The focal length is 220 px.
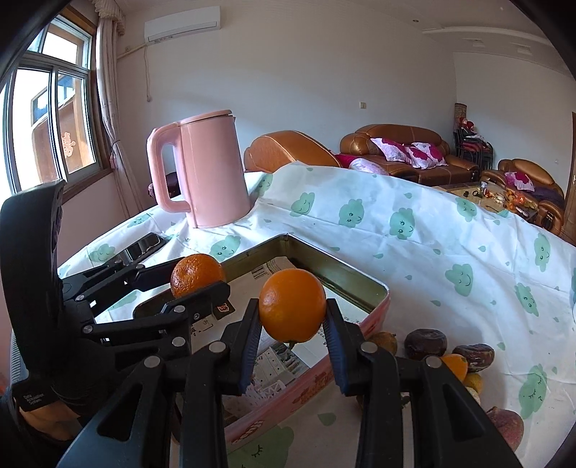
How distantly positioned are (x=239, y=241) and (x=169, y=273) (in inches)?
6.95

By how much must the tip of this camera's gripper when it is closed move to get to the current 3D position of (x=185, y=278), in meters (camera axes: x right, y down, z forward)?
(-0.080, -0.014, 0.022)

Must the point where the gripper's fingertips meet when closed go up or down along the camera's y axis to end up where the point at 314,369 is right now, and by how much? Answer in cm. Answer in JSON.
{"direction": "down", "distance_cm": 4.1}

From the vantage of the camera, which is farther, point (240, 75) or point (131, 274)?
point (240, 75)

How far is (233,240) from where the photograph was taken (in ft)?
1.123

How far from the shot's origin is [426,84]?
238.1cm

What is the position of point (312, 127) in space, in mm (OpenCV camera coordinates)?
(253, -1426, 2325)

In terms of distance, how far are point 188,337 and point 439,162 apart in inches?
125.93

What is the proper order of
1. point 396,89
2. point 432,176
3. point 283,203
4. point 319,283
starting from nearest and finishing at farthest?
1. point 319,283
2. point 283,203
3. point 432,176
4. point 396,89

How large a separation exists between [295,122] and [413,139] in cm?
167.3

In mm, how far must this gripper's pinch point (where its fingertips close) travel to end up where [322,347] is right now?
80

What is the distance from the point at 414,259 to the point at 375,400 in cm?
26.8

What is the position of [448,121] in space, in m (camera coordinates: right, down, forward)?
(2.941, -2.371, 2.838)

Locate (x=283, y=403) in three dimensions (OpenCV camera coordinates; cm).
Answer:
(-0.5, 9.8, 11.4)

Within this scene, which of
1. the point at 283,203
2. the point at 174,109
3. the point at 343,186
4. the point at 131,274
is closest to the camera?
the point at 131,274

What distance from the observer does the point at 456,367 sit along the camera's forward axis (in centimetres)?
10.8

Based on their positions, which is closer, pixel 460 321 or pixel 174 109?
pixel 460 321

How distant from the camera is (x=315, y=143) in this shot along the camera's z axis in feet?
4.216

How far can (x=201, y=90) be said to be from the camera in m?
1.706

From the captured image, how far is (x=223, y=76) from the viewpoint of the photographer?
171.5 centimetres

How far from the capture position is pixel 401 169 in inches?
74.59

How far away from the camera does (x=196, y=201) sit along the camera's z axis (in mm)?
383

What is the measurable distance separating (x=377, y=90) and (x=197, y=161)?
122.01 inches

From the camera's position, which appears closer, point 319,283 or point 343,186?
point 319,283

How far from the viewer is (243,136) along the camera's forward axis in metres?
2.131

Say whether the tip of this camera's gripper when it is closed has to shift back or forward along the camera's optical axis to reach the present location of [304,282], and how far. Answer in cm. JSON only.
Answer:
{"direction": "back", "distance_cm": 2.2}

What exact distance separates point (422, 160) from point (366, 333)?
2743 millimetres
